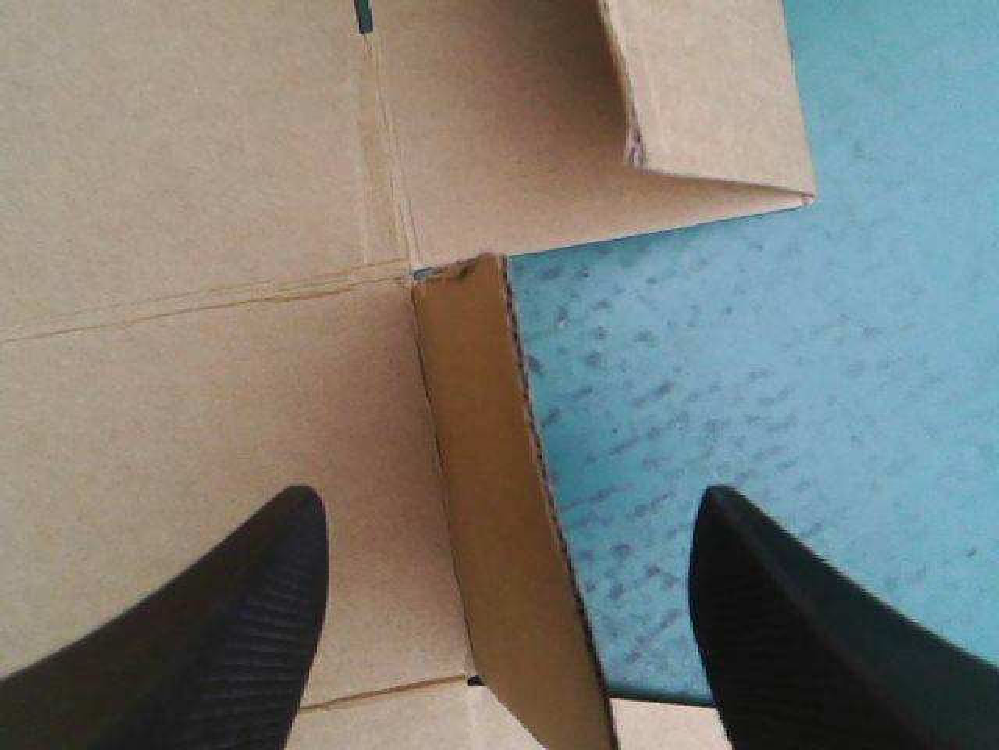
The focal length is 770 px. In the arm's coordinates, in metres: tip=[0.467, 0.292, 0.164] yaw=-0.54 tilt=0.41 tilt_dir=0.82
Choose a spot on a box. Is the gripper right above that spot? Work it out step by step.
Box: at (234, 175)
Spot straight below the gripper: (497, 523)
Offset right in the picture ≈ -0.061 m
Offset up in the picture ≈ 0.073 m
Picture right, in the arm's axes = (cos(yaw), sin(yaw)) = (cos(-0.54), sin(-0.54)) = (0.858, -0.514)
Picture up, in the arm's axes = (-sin(yaw), cos(yaw)) = (0.514, 0.858)
Move = offset right · picture right + offset up · picture up = -0.061 · (0.858, -0.514) + 0.073 · (0.514, 0.858) = (-0.015, 0.094) m
New position = tip + move = (0.467, 0.292) + (-0.015, 0.094) = (0.452, 0.386) m
Distance to move = √((-0.015)² + 0.094²) = 0.095 m
Lined up (within 0.02 m)? 0.095 ≥ 0.02, so no
